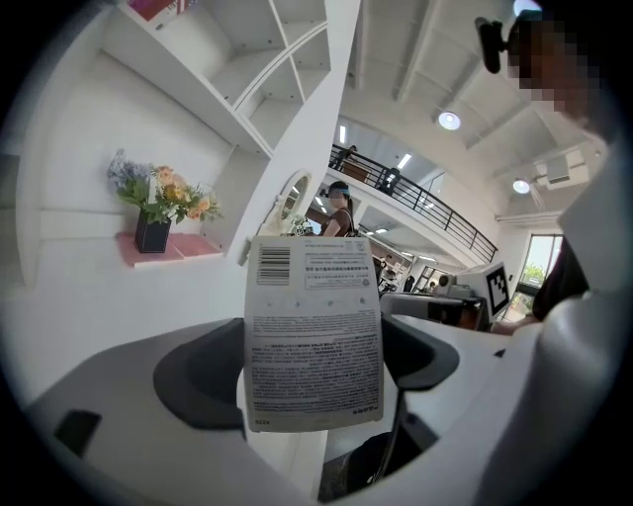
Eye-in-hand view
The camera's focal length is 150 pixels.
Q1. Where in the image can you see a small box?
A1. (313, 335)

